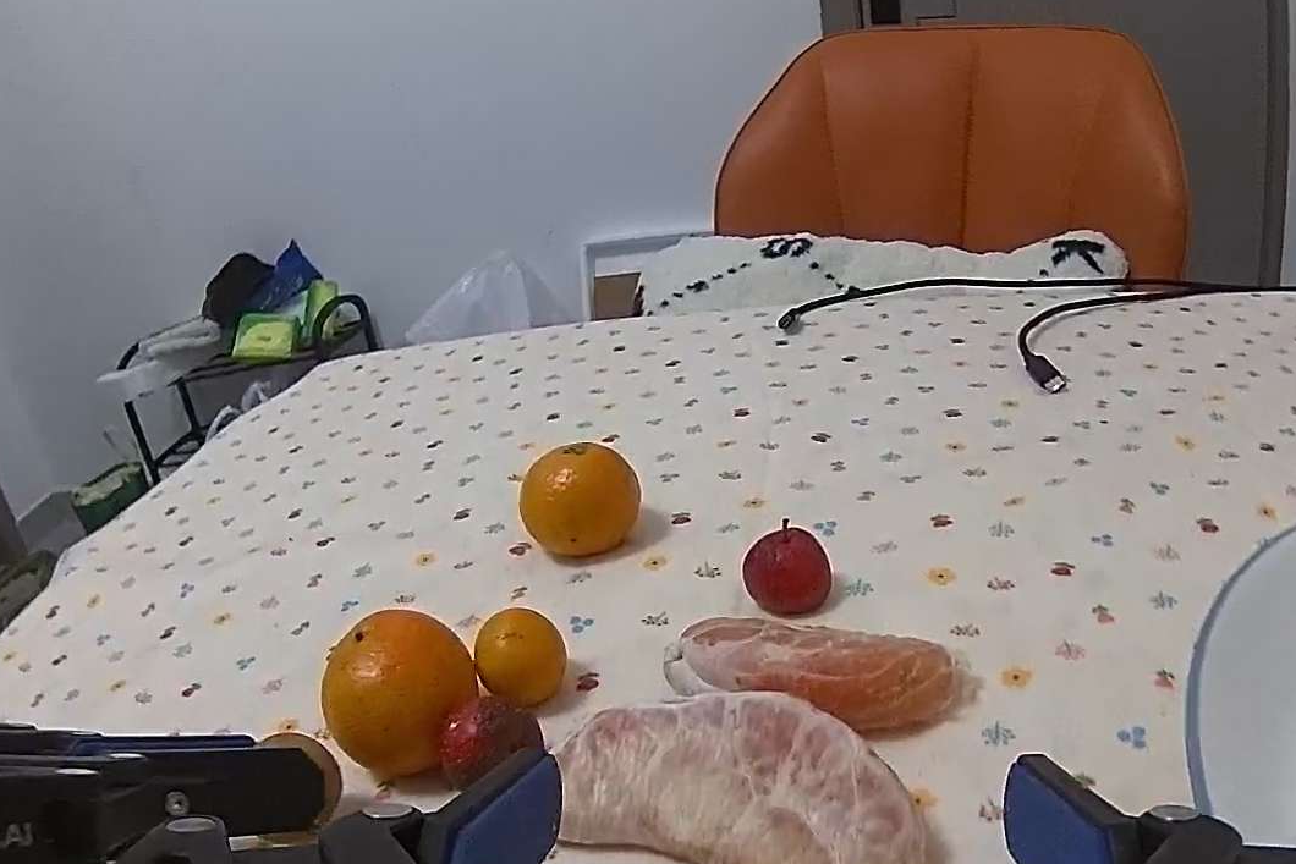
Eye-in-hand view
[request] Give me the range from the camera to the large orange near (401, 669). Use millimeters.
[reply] approx. 205 mm
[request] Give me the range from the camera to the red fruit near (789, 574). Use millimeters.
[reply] approx. 255 mm
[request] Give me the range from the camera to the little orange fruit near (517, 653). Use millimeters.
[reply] approx. 227 mm
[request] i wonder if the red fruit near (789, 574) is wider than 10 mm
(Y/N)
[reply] Y
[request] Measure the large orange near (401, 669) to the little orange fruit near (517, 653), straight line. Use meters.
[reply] approx. 0.03 m
